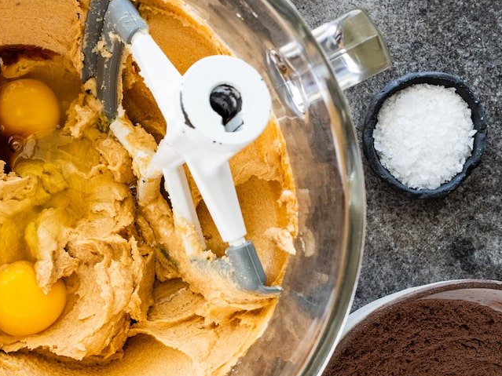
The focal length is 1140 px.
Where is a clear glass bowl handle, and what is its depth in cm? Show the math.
Position in the image: (340, 54)
Edge pixels: (275, 86), (381, 34)
Size in the image = sqrt((381 - 275)^2 + (86 - 34)^2) = 118 px
Real size ≈ 5.3 cm
Distance from the camera = focal length * real size / size in the image = 1140 * 5.3 / 118 = 51.2 cm
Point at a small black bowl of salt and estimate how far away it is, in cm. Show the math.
Position in the image: (425, 133)
Edge pixels: (396, 188), (456, 77)
Size in the image = sqrt((456 - 396)^2 + (188 - 77)^2) = 126 px
Real size ≈ 7.5 cm
Distance from the camera = focal length * real size / size in the image = 1140 * 7.5 / 126 = 67.9 cm
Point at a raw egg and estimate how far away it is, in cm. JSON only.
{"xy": [23, 301], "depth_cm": 58.1}
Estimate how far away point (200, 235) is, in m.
0.556
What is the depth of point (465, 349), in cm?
64.2
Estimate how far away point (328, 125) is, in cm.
52.2
